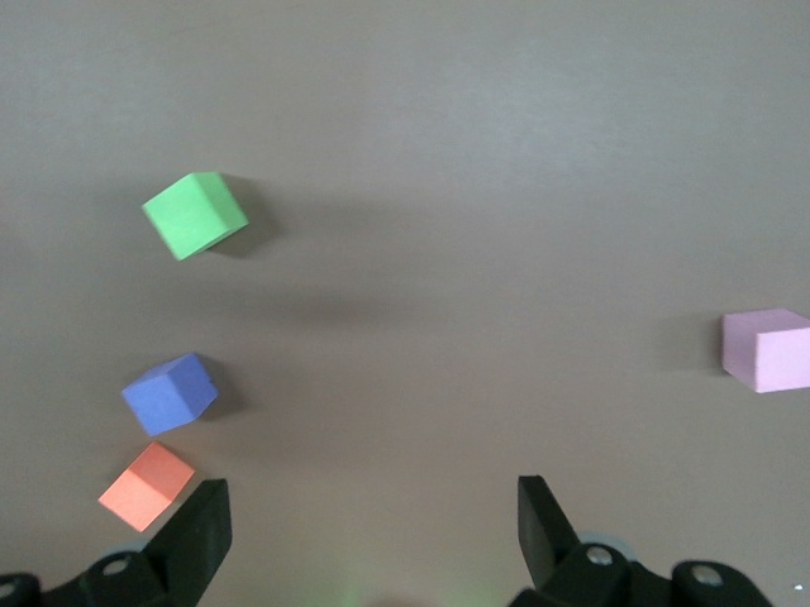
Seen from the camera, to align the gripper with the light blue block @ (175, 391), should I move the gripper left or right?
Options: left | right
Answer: left
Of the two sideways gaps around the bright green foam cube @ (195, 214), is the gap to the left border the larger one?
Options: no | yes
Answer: no
